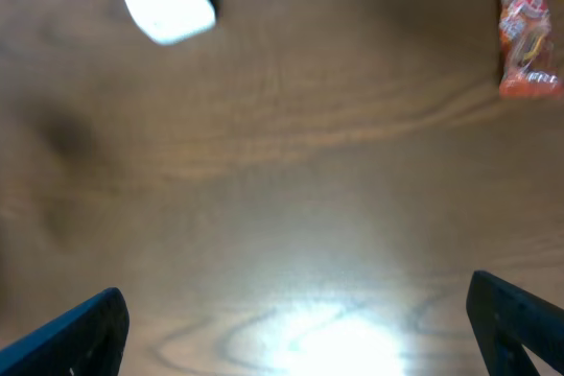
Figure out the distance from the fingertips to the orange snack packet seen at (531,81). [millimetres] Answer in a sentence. The orange snack packet seen at (531,81) is located 372mm from the end effector's fingertips.
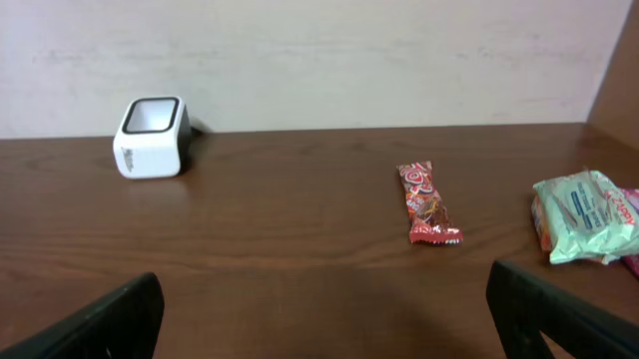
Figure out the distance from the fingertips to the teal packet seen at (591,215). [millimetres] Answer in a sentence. The teal packet seen at (591,215) is located 332mm from the end effector's fingertips.
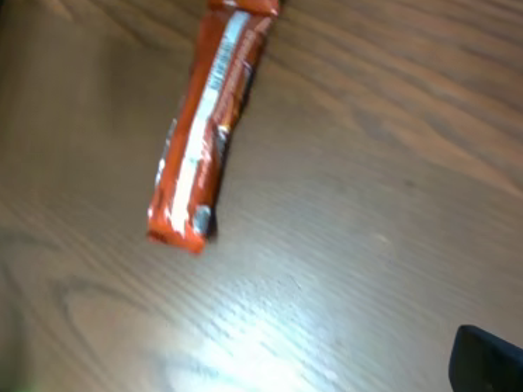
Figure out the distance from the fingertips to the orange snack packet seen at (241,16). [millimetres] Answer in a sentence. The orange snack packet seen at (241,16) is located 252mm from the end effector's fingertips.
